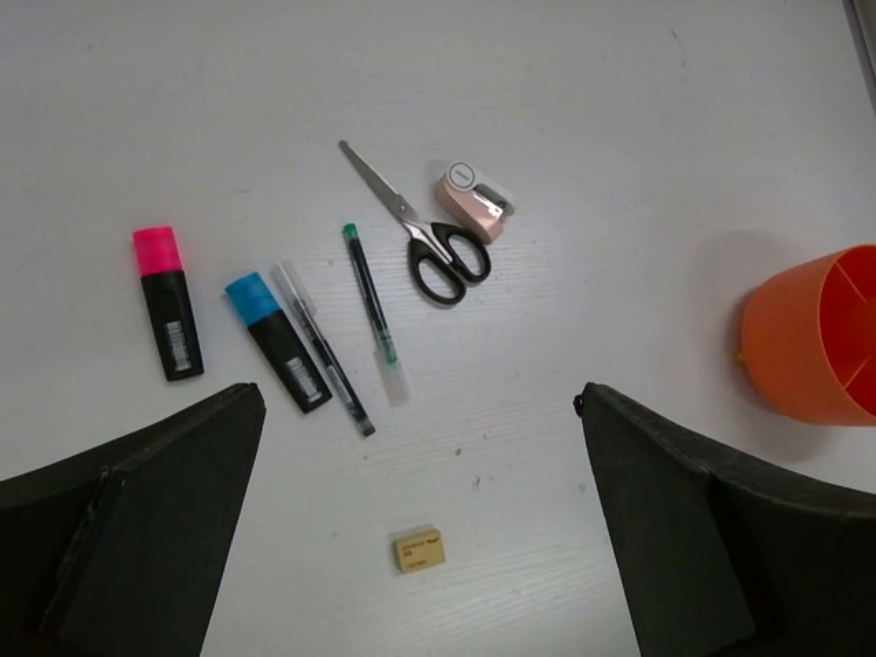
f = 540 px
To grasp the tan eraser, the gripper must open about 3.3 centimeters.
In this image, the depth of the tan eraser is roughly 37.5 centimeters.
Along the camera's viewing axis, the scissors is 42.3 centimeters out.
